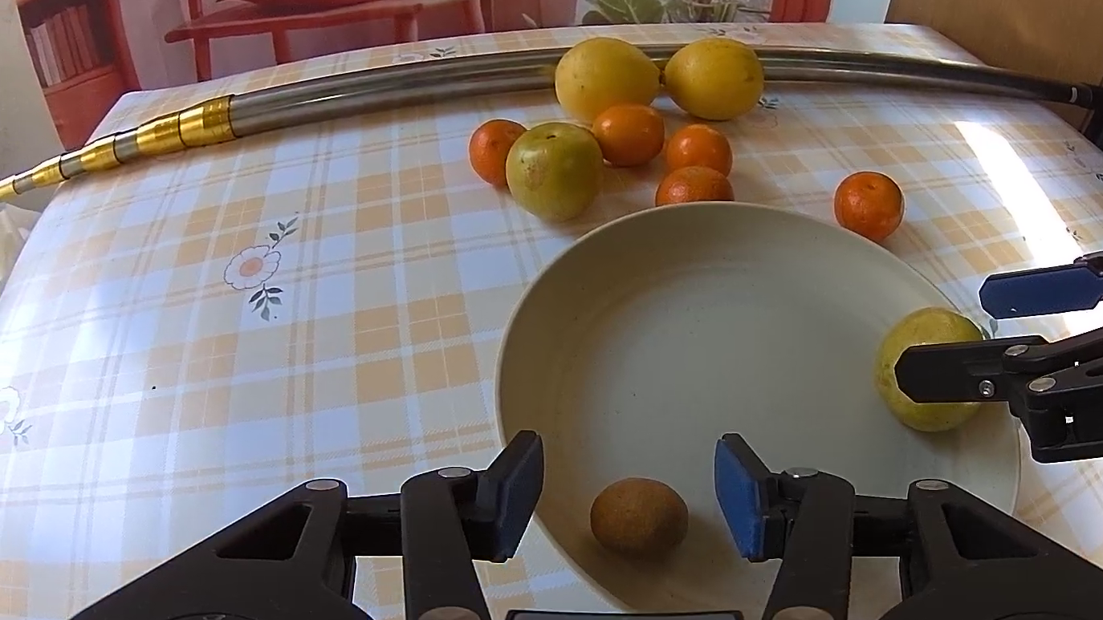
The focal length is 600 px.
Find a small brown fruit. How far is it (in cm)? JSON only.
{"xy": [639, 517], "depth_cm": 16.2}
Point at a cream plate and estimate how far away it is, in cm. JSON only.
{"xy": [702, 275], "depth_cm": 26.2}
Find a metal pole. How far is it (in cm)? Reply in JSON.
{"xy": [380, 99], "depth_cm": 34.7}
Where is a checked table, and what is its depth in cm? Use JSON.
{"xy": [236, 339], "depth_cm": 22.1}
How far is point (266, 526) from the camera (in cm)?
7.5
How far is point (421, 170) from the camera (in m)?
0.313
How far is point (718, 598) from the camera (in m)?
0.166
